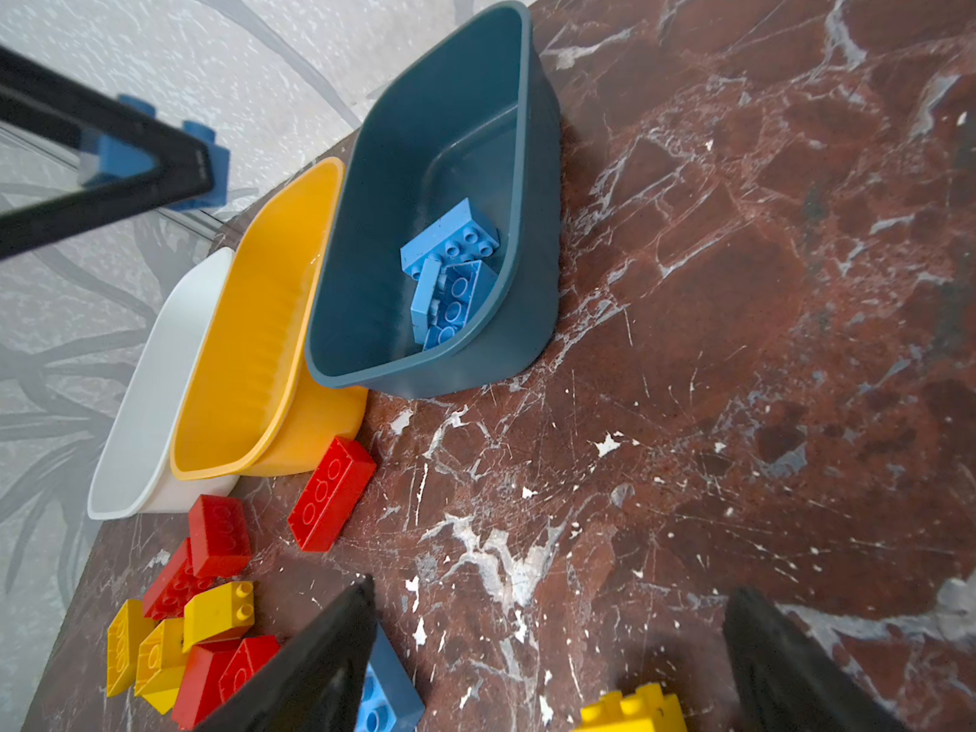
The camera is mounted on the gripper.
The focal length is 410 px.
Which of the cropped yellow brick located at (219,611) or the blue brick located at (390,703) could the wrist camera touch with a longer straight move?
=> The cropped yellow brick.
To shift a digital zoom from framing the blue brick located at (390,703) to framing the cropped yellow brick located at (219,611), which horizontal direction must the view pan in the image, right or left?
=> Left.
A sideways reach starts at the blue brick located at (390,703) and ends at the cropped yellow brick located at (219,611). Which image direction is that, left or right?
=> Left.
